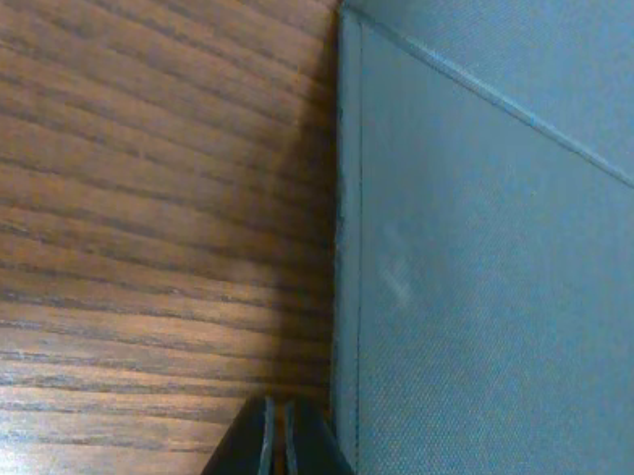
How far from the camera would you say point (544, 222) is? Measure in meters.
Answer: ~0.163 meters
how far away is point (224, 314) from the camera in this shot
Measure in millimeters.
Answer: ~121 millimeters
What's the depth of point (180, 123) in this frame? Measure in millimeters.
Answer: ~104 millimeters
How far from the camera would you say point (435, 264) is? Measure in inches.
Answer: ~5.1 inches
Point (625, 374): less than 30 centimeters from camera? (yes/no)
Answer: yes
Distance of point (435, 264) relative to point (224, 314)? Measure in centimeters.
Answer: ~5.3 centimeters
